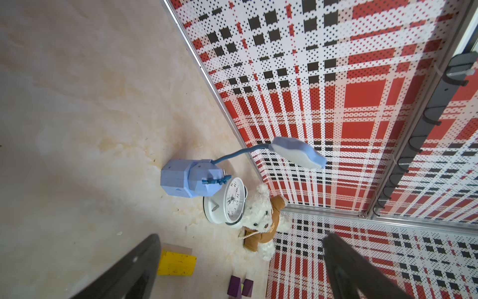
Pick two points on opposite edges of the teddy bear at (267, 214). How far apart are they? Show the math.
Real size: about 19.5 cm
Opposite edges: (247, 248), (279, 196)
Size in the image = sqrt((279 - 247)^2 + (248 - 196)^2) = 61 px
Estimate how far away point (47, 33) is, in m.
0.166
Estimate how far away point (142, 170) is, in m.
0.249
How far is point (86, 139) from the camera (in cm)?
19.1
